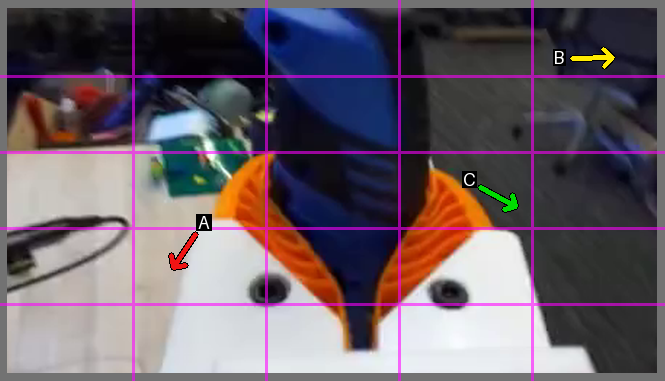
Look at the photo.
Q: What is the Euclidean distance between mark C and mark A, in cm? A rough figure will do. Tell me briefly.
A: Approximately 213 cm.
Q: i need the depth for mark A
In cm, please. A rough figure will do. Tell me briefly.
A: Somewhere near 85 cm.
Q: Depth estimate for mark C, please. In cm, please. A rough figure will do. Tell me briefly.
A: It's about 263 cm away.
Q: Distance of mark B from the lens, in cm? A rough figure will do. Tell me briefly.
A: The camera is 243 cm from mark B.
